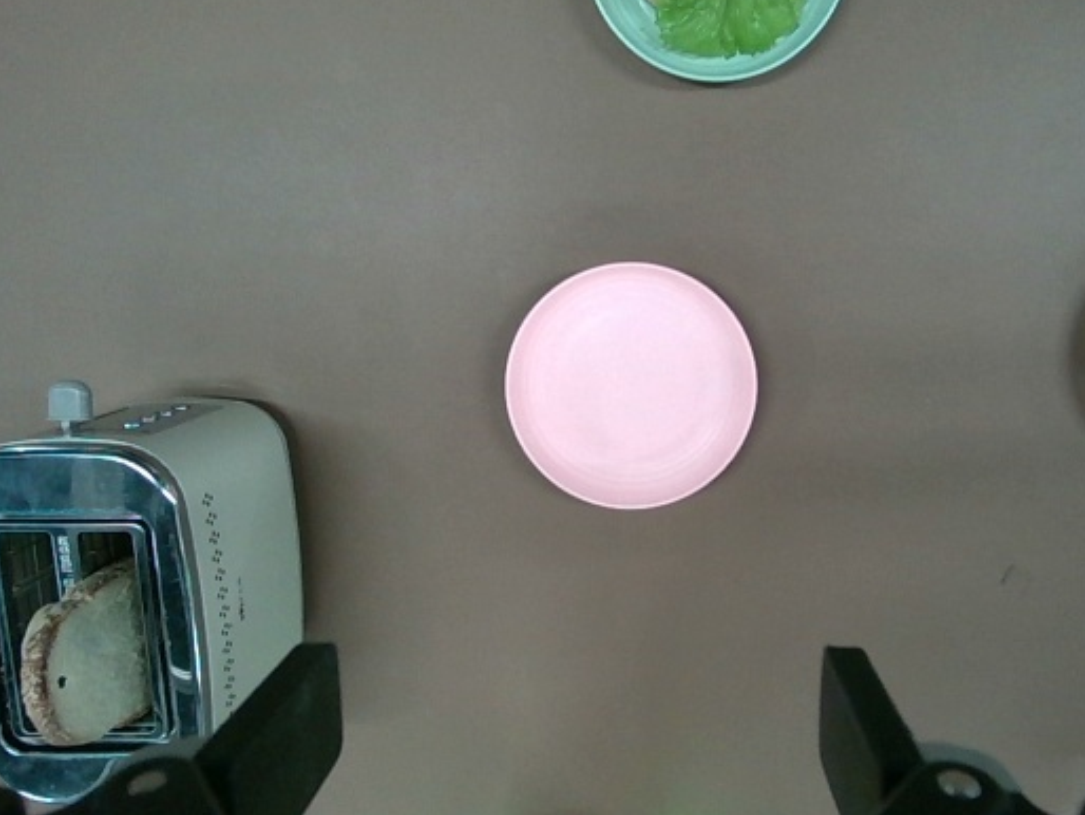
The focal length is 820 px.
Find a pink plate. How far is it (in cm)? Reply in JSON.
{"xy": [632, 366], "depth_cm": 66.5}
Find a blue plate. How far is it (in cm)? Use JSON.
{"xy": [627, 9], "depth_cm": 61.0}
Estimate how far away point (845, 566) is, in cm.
69.5
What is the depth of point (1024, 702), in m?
0.715
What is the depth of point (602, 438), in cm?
67.4
